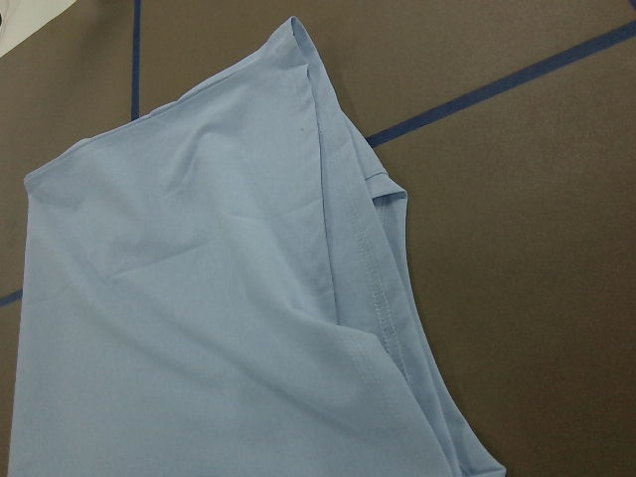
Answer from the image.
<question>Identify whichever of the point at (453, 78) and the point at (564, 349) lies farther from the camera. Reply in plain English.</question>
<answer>the point at (453, 78)</answer>
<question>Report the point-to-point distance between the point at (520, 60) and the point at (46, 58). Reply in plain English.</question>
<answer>Somewhere around 576 mm.</answer>
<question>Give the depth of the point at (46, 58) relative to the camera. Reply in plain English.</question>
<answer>Looks like 588 mm.</answer>
